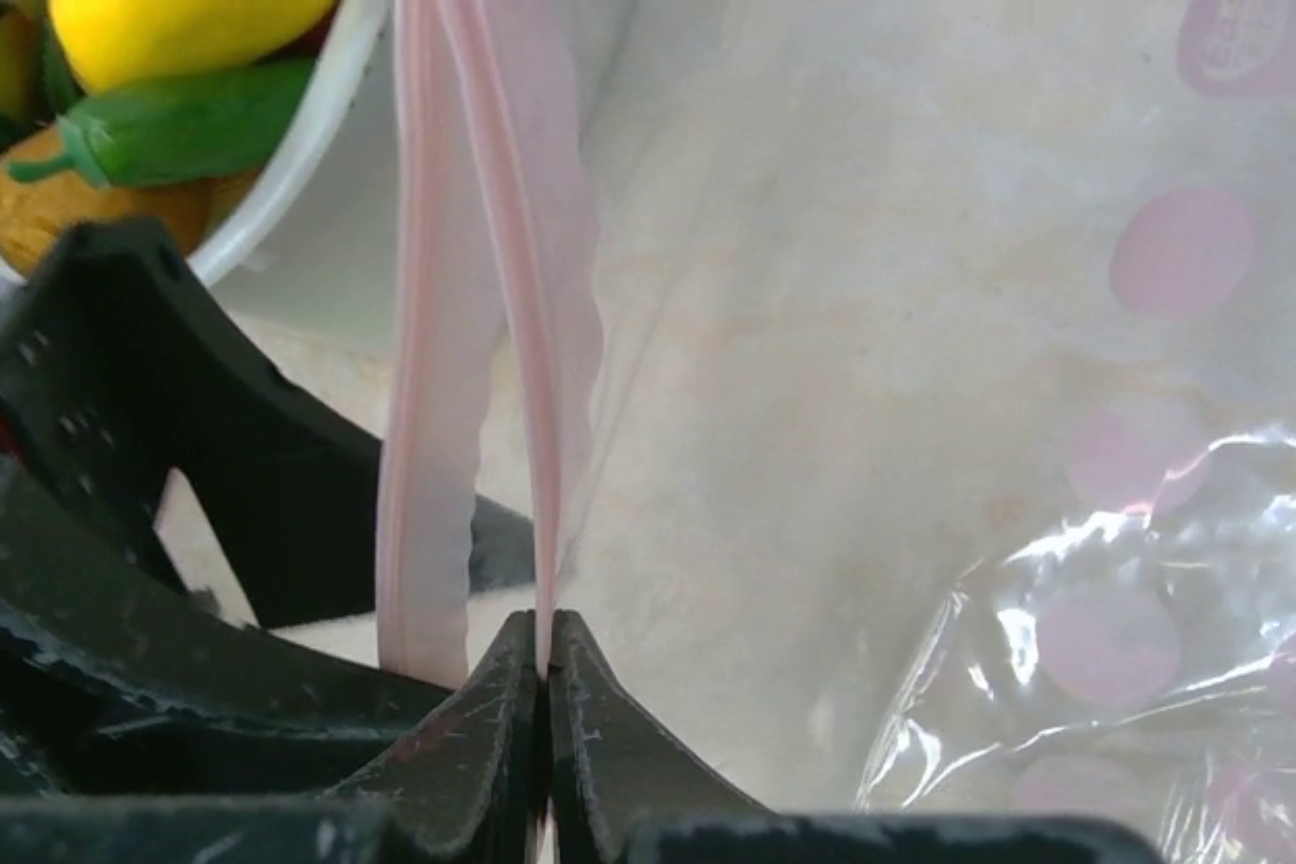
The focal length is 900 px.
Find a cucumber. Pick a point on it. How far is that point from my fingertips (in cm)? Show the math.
Where the fingertips would meet: pixel (546, 627), depth ≈ 14.9 cm
Cucumber: pixel (177, 129), depth ≈ 24.6 cm
Forward = object depth − fingertip depth = 24.6 − 14.9 = 9.7 cm
Right of the fingertips ≈ -10.5 cm
Down from the fingertips ≈ -12.4 cm
Straight-line distance = √(forward² + right² + down²) = √(9.7² + (-10.5)² + (-12.4)²) = 18.9 cm
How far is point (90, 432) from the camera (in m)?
0.151
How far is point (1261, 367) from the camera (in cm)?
24.8
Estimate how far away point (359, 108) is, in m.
0.269
